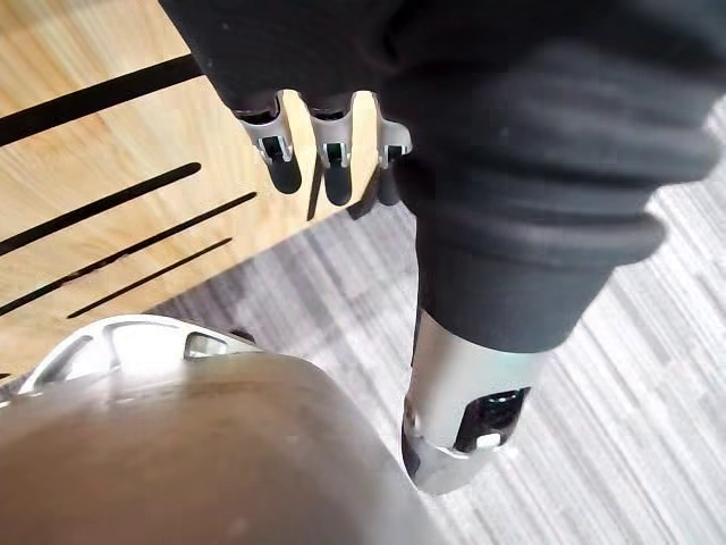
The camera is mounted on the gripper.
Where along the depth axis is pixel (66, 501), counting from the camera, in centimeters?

6.6 centimeters

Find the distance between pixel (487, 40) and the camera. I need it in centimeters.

4.4 centimeters

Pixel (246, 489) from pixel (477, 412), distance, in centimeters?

5.3 centimeters

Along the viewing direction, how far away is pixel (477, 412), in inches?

3.1 inches

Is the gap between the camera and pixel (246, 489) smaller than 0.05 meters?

No

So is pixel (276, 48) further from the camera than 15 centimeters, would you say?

No

